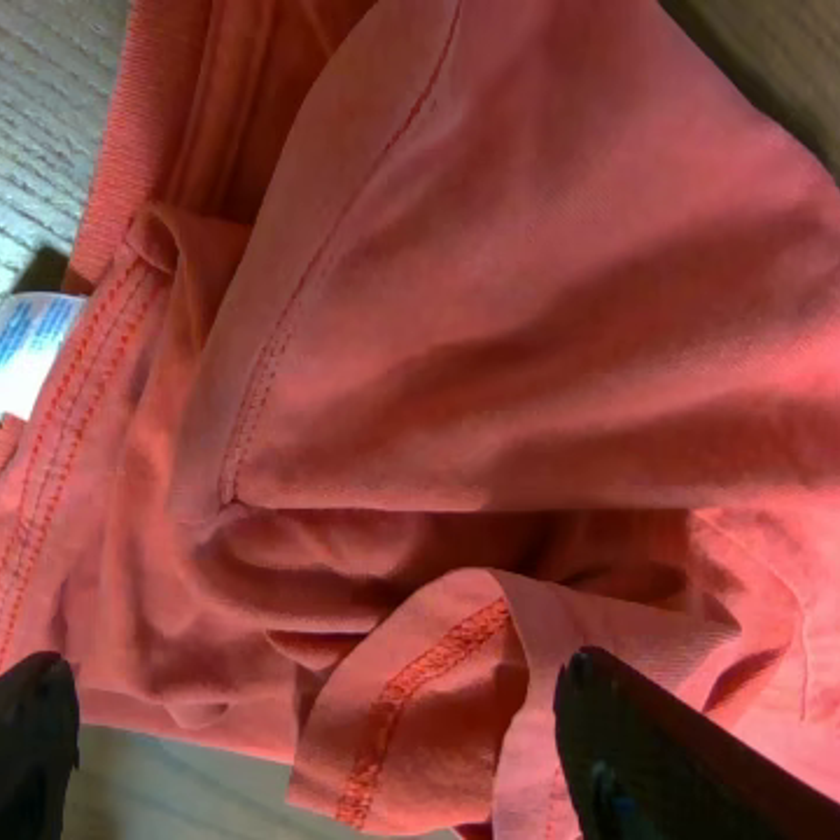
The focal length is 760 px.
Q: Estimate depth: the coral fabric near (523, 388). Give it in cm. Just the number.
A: 14.4
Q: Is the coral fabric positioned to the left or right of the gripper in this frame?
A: right
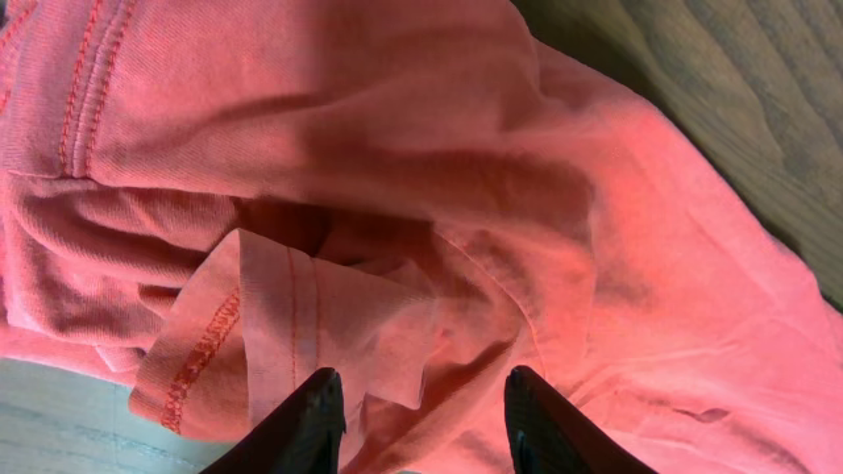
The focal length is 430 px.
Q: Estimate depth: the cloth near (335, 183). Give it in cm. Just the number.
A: 14.2
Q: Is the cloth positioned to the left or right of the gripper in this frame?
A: left
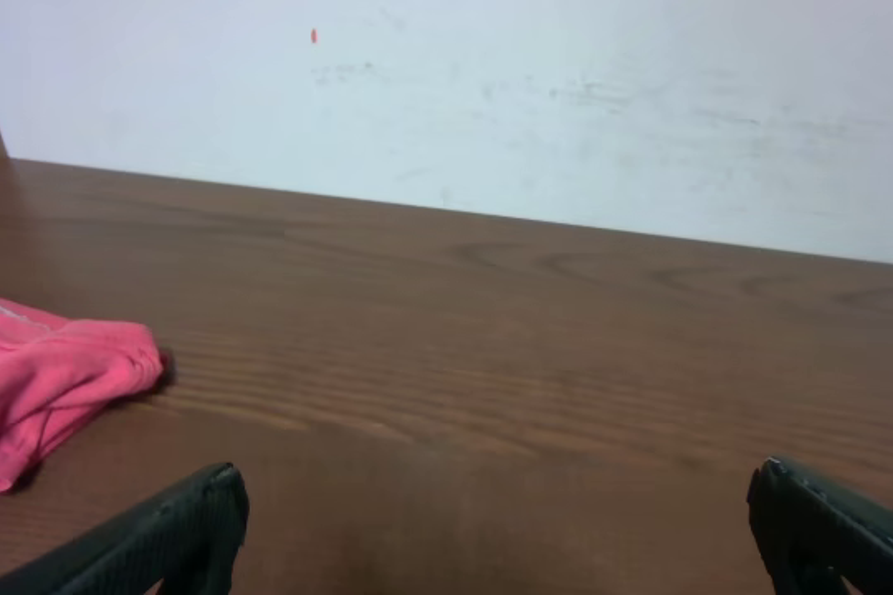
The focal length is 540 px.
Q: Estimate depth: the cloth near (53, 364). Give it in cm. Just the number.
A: 28.4
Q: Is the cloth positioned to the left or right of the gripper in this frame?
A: left
